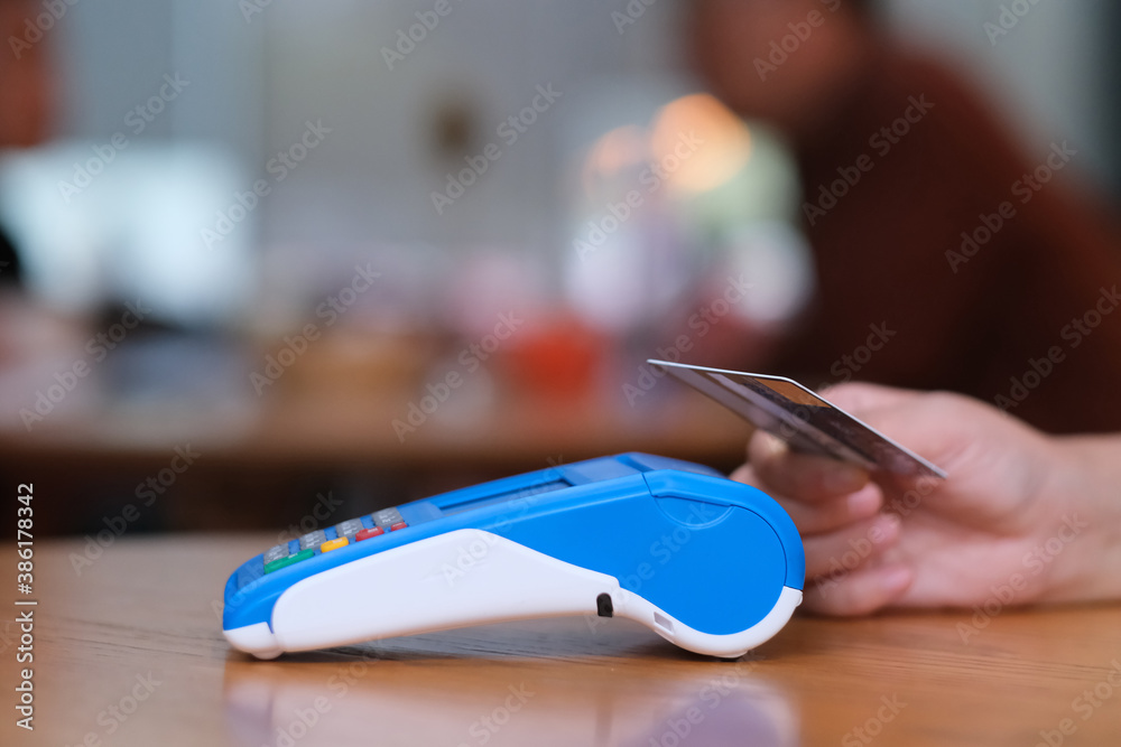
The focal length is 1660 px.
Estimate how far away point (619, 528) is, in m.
0.443
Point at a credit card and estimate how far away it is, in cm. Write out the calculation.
Pixel: (802, 418)
Edge pixels: (649, 360), (945, 476)
Size in the image = sqrt((945 - 649)^2 + (476 - 360)^2) = 318 px
True size ≈ 8.8 cm
Depth = focal length * true size / size in the image = 1660 * 8.8 / 318 = 45.9 cm
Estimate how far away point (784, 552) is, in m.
0.444
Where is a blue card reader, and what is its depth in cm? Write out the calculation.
Pixel: (537, 561)
Edge pixels: (228, 588), (797, 539)
Size in the image = sqrt((797 - 228)^2 + (588 - 539)^2) = 571 px
True size ≈ 15.3 cm
Depth = focal length * true size / size in the image = 1660 * 15.3 / 571 = 44.5 cm
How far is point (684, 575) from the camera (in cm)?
44.4
